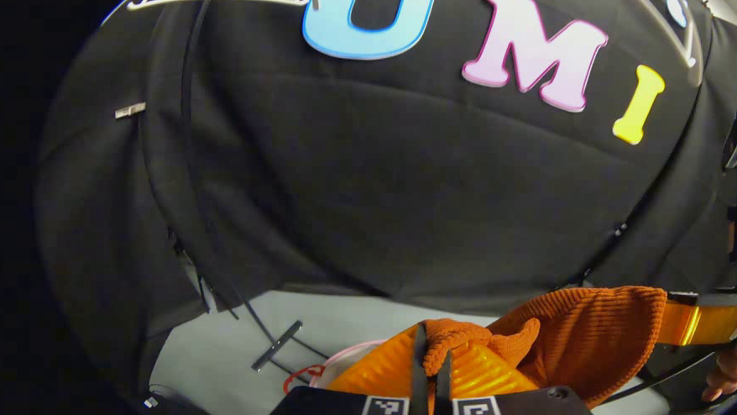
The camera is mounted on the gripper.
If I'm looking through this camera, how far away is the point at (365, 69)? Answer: 51.3 cm or so.
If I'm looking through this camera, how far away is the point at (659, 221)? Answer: 52.9 cm or so.
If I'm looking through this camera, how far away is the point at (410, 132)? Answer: 58.2 cm or so.
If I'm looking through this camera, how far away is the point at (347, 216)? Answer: 75.2 cm or so.
